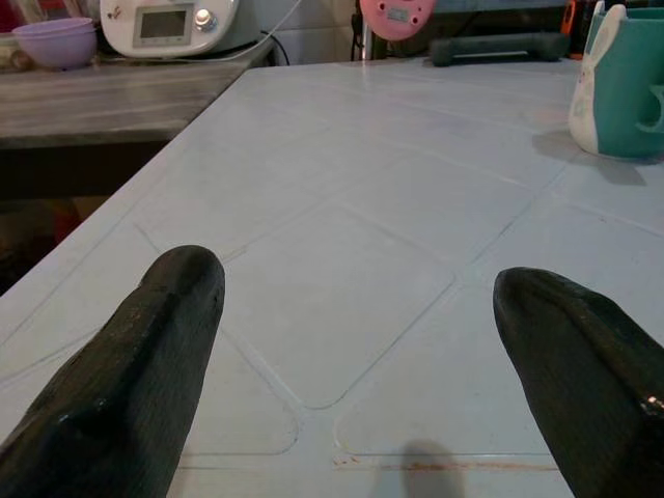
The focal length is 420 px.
[request] Compared with the spot at pixel (238, 225), is the spot at pixel (205, 313) farther from the camera? (yes/no)
[reply] no
[request] I need to know: is the spot at pixel (590, 414) over 40 mm from the camera? (yes/no)
[reply] yes
[request] Tell me the distance from the viewpoint to the spot at pixel (198, 103). Answer in a sentence.
[reply] The spot at pixel (198, 103) appears at a camera distance of 544 mm.
